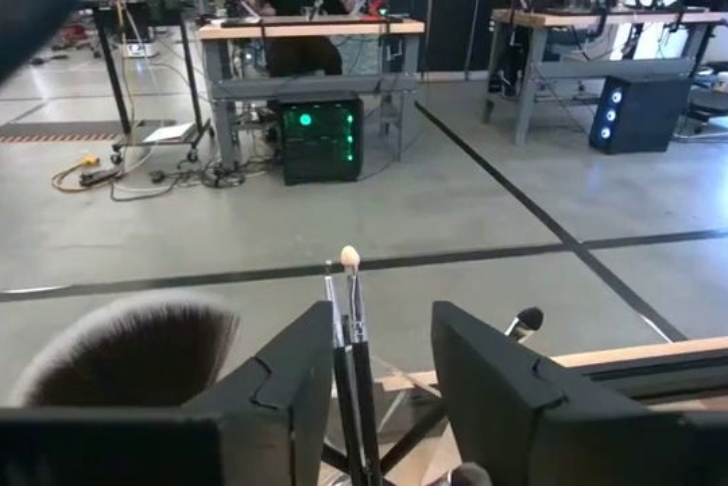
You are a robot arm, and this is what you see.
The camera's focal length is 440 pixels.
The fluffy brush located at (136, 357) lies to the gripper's left.
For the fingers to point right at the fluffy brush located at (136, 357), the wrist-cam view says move down.
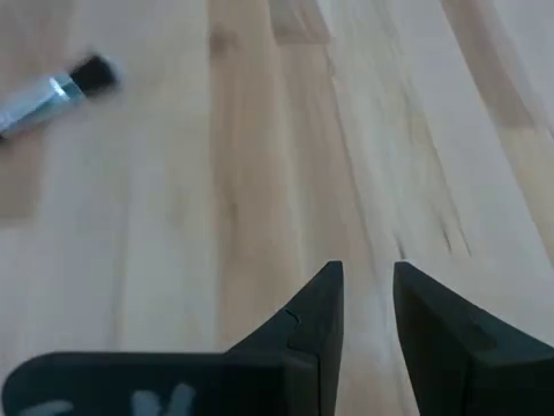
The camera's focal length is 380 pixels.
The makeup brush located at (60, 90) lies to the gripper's left.
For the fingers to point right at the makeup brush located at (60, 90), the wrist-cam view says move up.
